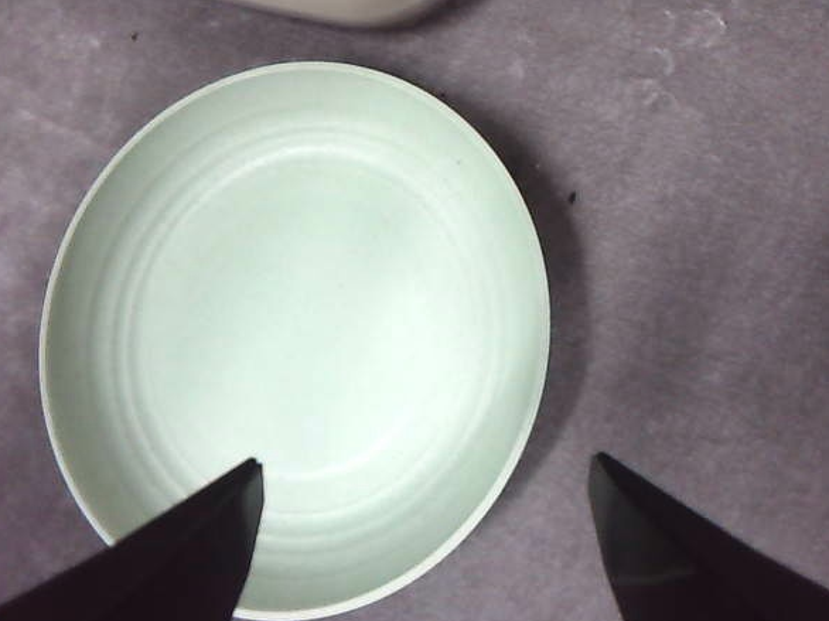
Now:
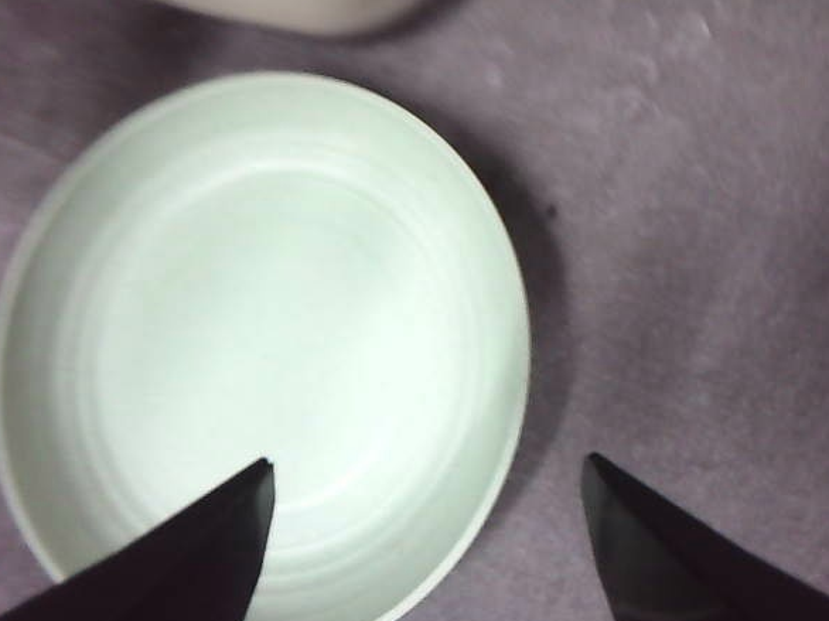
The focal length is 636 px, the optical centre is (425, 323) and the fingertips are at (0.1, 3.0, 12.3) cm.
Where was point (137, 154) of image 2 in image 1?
[176, 139]
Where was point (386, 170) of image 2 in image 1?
[415, 156]
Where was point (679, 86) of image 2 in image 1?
[695, 78]
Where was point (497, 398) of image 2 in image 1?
[517, 375]
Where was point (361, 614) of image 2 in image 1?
[385, 573]
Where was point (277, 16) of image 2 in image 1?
[313, 8]
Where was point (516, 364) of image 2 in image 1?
[536, 342]
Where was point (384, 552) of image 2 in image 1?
[408, 516]
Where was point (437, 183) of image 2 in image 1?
[464, 169]
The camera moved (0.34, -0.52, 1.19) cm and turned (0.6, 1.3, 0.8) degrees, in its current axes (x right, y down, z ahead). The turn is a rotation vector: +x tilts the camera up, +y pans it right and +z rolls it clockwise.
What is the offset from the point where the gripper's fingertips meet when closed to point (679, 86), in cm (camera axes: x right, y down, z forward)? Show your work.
Match in image 1: (695, 78)
Lens distortion: small
Corrected for the turn = (695, 78) rotated by (-0.6, -1.3, -0.8) degrees = (674, 84)
Shift in x = 674 - 679 = -5 px, too small to triangulate
Estimated depth ≈ 21.8 cm
Right of the camera = (x - centre x) × depth / focal length = (679 - 425) × 21.8 / 636 = 8.7 cm
Down from the camera = (y - centre y) × depth / focal length = (86 - 323) × 21.8 / 636 = -8.1 cm
From the fingertips = (right, down, depth) - fingertips = (8.7, -8.1, 21.8) - (0.1, 3.0, 12.3) = (8.6, -11.1, 9.5) cm
Is that point where the fingertips would close? no
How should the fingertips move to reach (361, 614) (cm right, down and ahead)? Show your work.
Match in image 1: (385, 573)
Lens distortion: small
Corrected for the turn = (385, 573) rotated by (-0.6, -1.3, -0.8) degrees = (374, 582)
Shift in y = 582 - 614 = -32 px
Pixels from centre = 582 - 323 = 259 px
Depth = (focal length × move down - pixels from centre × move ahead) / shift = (636 × (-0.52) - 259 × 1.19) / (-32) = (-330.72 - 308.21) / (-32) = -638.93 / (-32) = 20.0 cm
Right of the camera = (x - centre x) × depth / focal length = (361 - 425) × 20.0 / 636 = -2.0 cm
Down from the camera = (y - centre y) × depth / focal length = (614 - 323) × 20.0 / 636 = 9.2 cm
From the fingertips = (right, down, depth) - fingertips = (-2.0, 9.2, 20.0) - (0.1, 3.0, 12.3) = (-2.1, 6.2, 7.7) cm
Is that point where the fingertips would close? no
